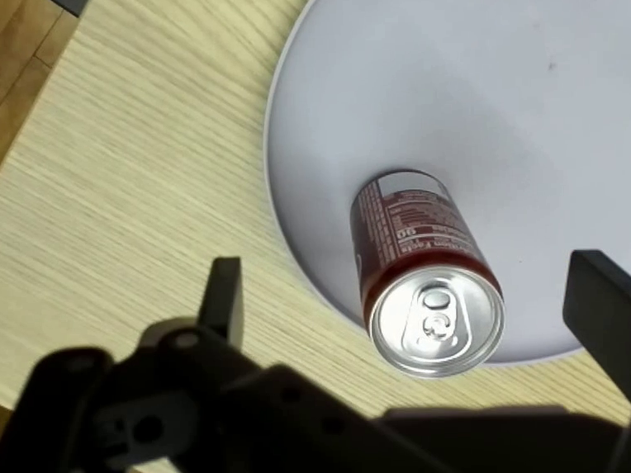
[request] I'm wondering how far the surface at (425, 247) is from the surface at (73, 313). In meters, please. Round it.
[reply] 0.23 m
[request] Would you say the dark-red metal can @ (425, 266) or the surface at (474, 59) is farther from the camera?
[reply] the surface at (474, 59)
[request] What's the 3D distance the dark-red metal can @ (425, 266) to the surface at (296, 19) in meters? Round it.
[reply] 0.14 m
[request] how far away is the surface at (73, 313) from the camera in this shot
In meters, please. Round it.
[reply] 0.36 m
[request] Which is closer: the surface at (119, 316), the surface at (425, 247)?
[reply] the surface at (425, 247)
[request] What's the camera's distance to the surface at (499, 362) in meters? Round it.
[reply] 0.37 m
